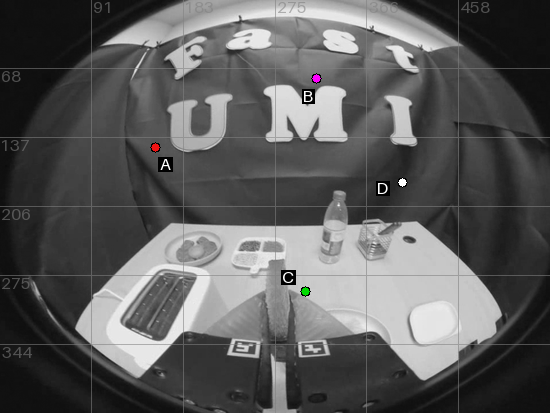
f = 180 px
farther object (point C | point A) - Point A
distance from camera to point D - 77.5 cm
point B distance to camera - 63.1 cm
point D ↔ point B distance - 72.9 cm
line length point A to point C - 91.4 cm
